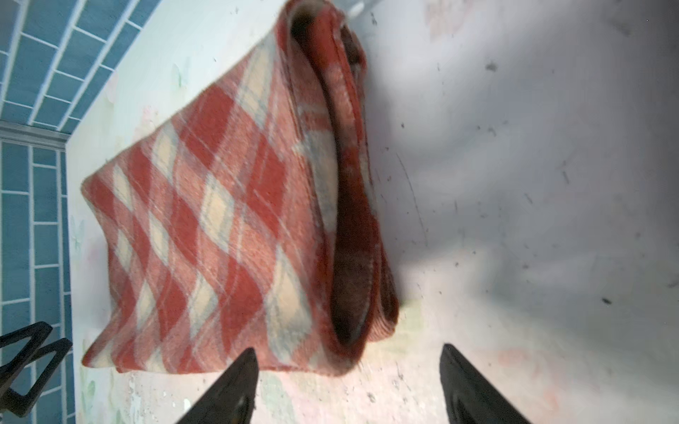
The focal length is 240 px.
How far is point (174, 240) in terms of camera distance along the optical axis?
21.8cm

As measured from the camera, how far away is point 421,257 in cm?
13.1

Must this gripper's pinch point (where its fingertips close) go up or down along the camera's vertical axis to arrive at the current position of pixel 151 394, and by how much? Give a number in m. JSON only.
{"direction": "down", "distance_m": 0.159}

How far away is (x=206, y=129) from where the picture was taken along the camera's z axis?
6.74 inches

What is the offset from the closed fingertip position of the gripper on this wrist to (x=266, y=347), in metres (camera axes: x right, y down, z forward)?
(-0.041, 0.014, 0.035)

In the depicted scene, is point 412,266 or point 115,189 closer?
point 412,266

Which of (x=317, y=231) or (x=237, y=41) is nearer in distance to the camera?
(x=317, y=231)

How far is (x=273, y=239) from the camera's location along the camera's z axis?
0.135 meters

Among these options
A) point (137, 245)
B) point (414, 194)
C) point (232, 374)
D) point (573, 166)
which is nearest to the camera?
point (232, 374)

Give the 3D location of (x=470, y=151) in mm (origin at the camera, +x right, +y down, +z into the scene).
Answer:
(63, -32, 119)

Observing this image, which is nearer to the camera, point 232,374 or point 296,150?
point 232,374

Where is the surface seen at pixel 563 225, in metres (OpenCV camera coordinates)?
(0.092, 0.002, 0.101)

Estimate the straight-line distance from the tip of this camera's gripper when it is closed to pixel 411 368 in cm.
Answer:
6.0

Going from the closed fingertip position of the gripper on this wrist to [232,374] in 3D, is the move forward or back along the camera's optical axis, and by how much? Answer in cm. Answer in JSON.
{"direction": "back", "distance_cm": 1.7}

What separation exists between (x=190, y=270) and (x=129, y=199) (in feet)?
0.431

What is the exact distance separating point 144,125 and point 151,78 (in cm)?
5.8

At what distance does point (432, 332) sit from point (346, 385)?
6.9cm

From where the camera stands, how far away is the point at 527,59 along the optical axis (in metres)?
0.108

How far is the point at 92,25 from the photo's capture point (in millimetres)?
353

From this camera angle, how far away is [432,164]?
0.129 m

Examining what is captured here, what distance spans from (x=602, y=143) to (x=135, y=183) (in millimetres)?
351

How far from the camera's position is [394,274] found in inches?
5.46

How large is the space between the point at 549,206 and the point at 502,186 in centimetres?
1.9

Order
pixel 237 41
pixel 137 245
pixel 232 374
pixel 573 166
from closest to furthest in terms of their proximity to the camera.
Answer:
pixel 232 374 → pixel 573 166 → pixel 237 41 → pixel 137 245

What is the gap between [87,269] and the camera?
453 millimetres

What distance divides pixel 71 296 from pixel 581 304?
814mm

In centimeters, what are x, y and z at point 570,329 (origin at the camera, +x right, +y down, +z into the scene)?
(9.4, 4.2, 9.9)
